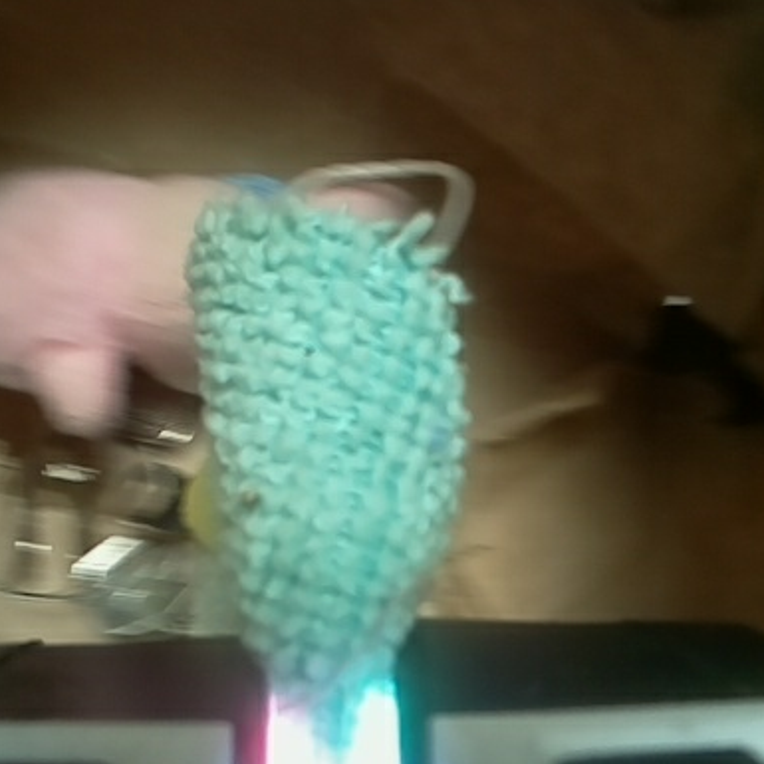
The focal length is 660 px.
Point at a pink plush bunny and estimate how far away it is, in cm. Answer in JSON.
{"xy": [56, 280], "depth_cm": 10.8}
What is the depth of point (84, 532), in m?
0.139
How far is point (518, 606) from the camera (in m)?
0.145
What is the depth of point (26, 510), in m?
0.139
